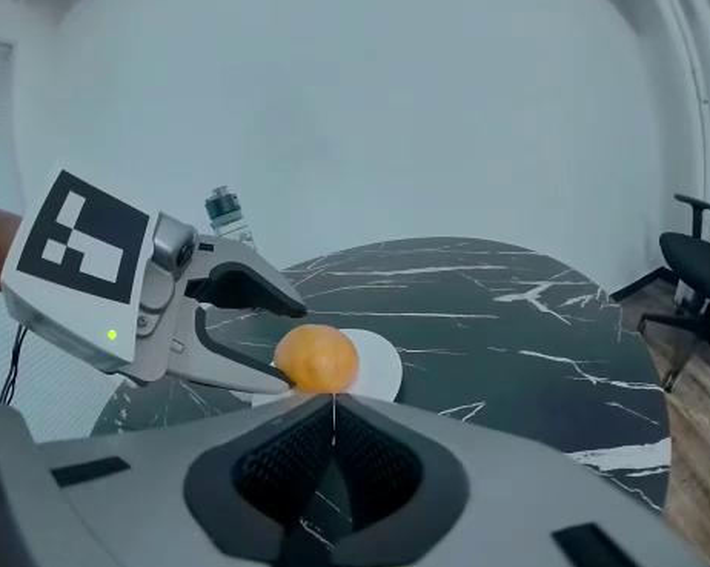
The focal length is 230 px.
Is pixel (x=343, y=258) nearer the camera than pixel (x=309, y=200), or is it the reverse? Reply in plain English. Between pixel (x=343, y=258) and pixel (x=309, y=200), the lens is nearest to pixel (x=343, y=258).
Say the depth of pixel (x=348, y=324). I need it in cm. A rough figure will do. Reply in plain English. Pixel (x=348, y=324) is at a depth of 32 cm.
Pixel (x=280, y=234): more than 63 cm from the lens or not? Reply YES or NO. YES
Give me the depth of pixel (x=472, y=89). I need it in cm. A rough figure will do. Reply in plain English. Judging by eye, pixel (x=472, y=89) is 62 cm from the camera.
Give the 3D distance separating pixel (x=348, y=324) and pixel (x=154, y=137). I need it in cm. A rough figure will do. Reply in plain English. The distance of pixel (x=348, y=324) from pixel (x=154, y=137) is about 103 cm.
